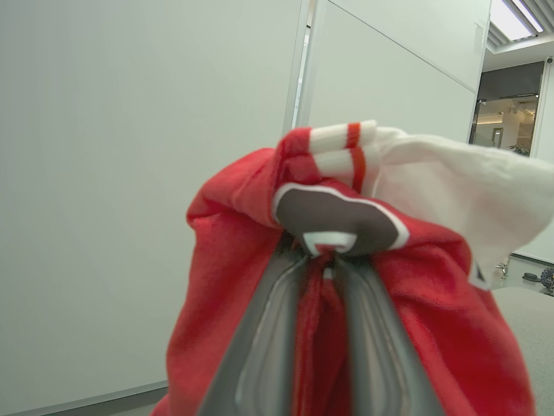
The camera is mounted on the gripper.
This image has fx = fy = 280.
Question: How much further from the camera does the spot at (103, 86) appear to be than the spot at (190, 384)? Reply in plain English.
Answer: Something like 53.0 cm.

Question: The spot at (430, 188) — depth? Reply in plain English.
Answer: 7.2 cm or so.

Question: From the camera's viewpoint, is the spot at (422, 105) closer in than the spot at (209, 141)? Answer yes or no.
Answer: No

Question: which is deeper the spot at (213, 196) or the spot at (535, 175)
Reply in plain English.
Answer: The spot at (213, 196).

